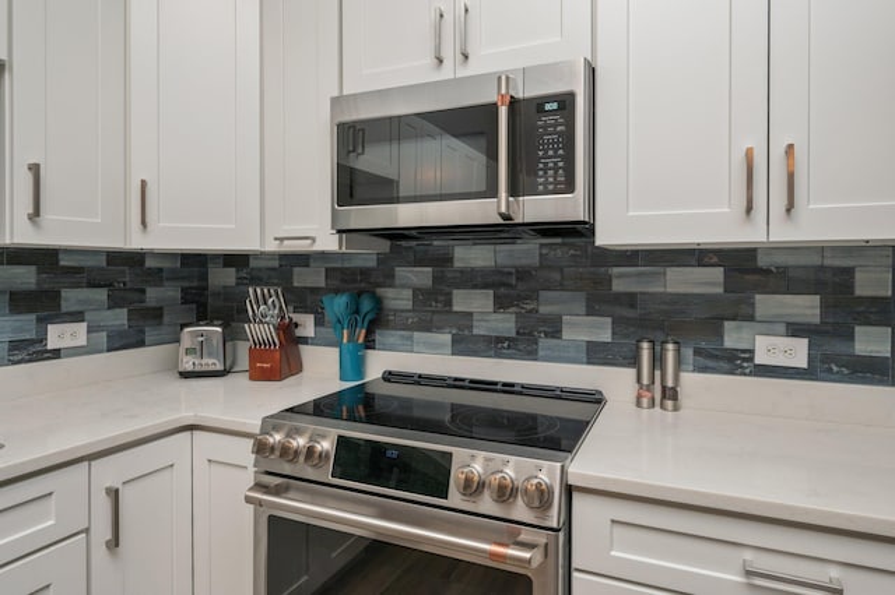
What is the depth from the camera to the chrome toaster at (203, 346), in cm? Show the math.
Edges: (203, 322), (203, 376)
Actual size across the view ≈ 20.5 cm
Size in pixels = 376 - 322 = 54 px
Focal length ≈ 530 px
Depth = focal length * actual size / size in pixels = 530 * 20.5 / 54 = 201.2 cm
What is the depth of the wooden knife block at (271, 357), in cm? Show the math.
Edges: (280, 321), (280, 381)
Actual size across the view ≈ 21.4 cm
Size in pixels = 381 - 321 = 60 px
Depth = focal length * actual size / size in pixels = 530 * 21.4 / 60 = 189.0 cm
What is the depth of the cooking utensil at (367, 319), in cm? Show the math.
Edges: (366, 291), (365, 342)
Actual size across the view ≈ 18.9 cm
Size in pixels = sqrt((366 - 365)^2 + (342 - 291)^2) = 51 px
Depth = focal length * actual size / size in pixels = 530 * 18.9 / 51 = 196.4 cm
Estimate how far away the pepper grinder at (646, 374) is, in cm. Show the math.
Edges: (645, 338), (645, 409)
Actual size across the view ≈ 20.5 cm
Size in pixels = 409 - 338 = 71 px
Depth = focal length * actual size / size in pixels = 530 * 20.5 / 71 = 153.0 cm
